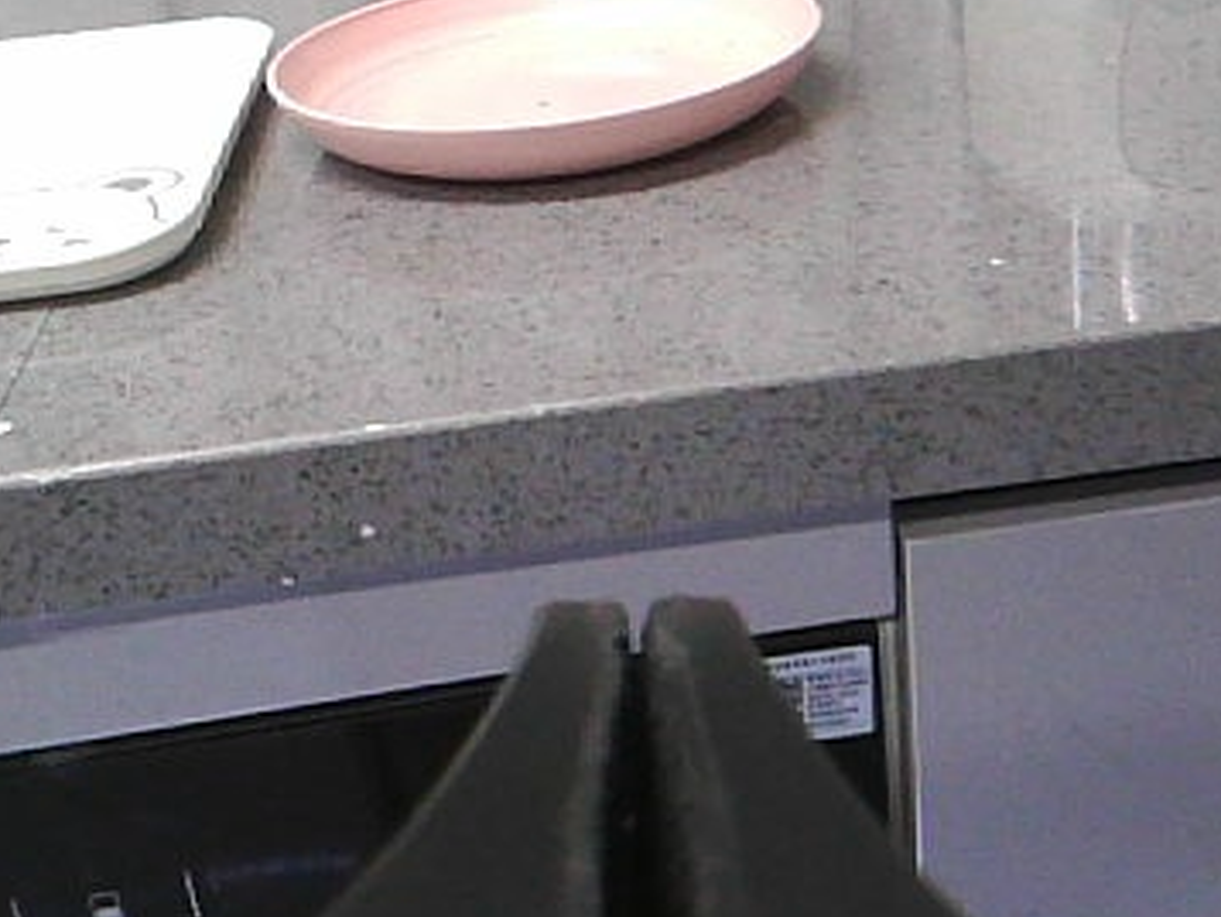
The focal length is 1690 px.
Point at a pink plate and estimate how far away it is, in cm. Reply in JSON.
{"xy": [538, 73], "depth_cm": 64.4}
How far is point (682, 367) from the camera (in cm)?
42.6
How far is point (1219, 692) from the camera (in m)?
0.484
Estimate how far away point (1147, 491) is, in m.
0.456
